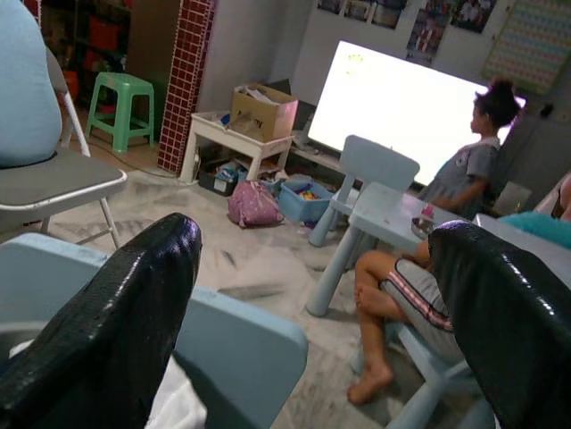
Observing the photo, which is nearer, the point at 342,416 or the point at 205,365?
the point at 205,365

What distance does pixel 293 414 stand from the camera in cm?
105.5

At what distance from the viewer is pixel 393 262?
118.4cm

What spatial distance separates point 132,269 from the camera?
69 millimetres

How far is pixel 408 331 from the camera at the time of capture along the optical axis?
1.099m

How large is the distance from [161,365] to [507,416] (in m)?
0.075

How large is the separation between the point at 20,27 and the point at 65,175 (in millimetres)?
425

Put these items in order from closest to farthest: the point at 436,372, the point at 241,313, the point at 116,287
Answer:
1. the point at 116,287
2. the point at 241,313
3. the point at 436,372

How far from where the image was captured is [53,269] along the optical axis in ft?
1.379

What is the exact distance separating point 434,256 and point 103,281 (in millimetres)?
84

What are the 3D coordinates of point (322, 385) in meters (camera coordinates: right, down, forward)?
(0.122, 0.577, 1.176)

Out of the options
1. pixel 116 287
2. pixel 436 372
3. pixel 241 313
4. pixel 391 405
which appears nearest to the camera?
pixel 116 287

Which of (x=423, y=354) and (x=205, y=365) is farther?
(x=423, y=354)

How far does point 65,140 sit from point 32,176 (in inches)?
10.51

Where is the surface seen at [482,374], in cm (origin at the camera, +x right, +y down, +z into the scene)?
(4.5, 3.7, 8.1)

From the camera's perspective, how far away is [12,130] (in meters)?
0.978

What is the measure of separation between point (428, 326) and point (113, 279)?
110.7 centimetres

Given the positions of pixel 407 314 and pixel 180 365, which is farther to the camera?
pixel 407 314

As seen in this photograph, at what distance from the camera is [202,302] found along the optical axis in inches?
16.10

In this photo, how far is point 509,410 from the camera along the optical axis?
2.86 inches

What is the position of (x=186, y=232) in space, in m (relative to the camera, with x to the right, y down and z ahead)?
(-0.026, 0.006, 0.095)

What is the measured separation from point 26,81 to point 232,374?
1040 mm

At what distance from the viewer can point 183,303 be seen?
0.303ft
